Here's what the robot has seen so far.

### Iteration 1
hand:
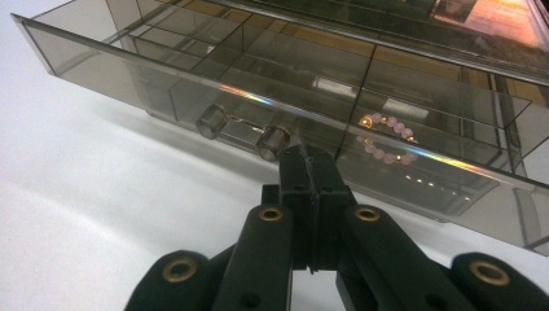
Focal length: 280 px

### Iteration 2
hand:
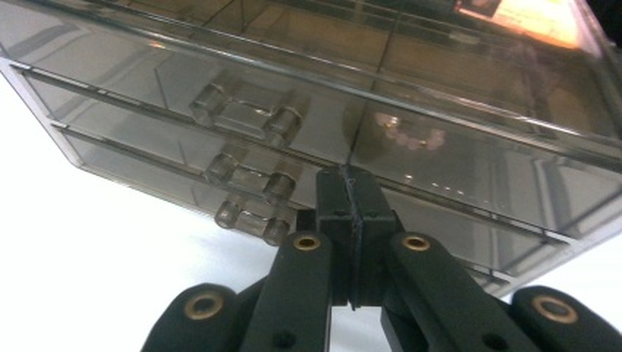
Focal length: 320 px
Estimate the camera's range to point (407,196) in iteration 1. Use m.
About 0.098 m
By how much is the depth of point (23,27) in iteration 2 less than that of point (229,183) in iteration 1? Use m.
0.076 m
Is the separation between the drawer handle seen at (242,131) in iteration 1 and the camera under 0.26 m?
Yes
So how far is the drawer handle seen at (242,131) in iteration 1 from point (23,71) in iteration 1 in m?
About 0.262 m
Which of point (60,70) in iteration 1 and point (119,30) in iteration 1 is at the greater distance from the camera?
Point (119,30) in iteration 1
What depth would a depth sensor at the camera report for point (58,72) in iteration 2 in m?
About 0.129 m
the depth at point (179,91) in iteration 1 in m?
About 0.120 m
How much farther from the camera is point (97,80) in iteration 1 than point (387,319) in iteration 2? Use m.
0.073 m
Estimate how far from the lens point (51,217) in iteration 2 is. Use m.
About 0.167 m
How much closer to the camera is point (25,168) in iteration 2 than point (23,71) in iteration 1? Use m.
0.071 m
